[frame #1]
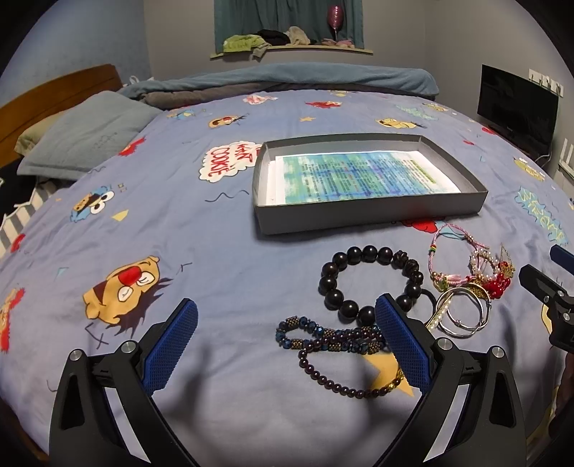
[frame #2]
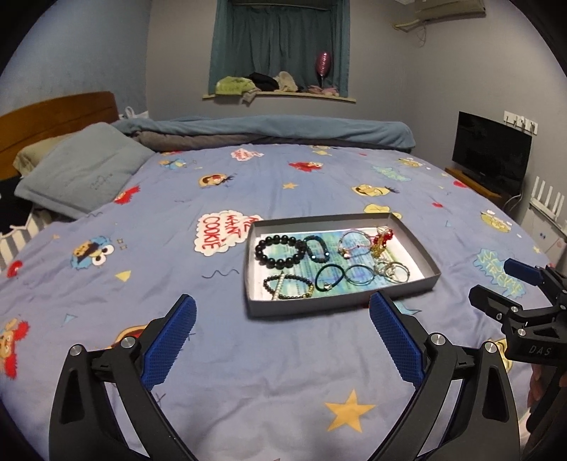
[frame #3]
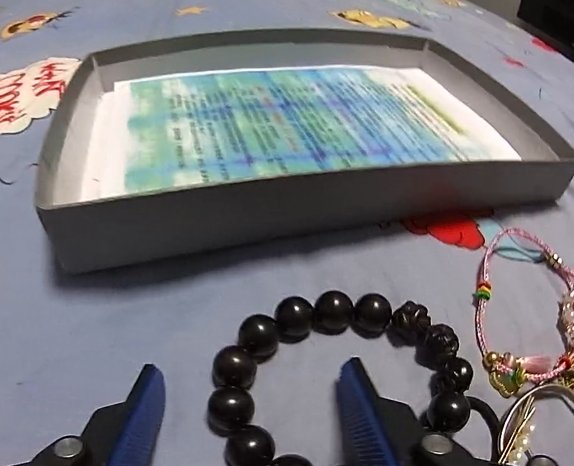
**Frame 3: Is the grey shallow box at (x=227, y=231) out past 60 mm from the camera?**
yes

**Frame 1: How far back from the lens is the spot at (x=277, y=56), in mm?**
1625

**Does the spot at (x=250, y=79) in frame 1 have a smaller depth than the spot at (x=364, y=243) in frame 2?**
no

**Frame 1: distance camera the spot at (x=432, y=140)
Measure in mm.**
409

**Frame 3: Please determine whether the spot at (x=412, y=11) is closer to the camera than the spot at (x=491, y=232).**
no

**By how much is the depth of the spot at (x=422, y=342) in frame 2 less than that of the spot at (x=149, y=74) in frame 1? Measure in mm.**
1345

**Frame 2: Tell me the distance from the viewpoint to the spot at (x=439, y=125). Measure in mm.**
1481

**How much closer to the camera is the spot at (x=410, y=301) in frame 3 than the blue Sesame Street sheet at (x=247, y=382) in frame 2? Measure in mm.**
52

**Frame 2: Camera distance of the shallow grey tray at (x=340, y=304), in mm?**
272

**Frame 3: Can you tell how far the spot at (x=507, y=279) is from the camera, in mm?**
161

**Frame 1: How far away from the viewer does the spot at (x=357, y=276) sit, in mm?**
181

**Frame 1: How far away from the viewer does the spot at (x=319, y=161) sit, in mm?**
336

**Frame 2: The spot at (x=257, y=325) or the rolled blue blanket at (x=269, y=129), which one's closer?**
spot at (x=257, y=325)

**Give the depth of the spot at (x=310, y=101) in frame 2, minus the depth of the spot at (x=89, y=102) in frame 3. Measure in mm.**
1773

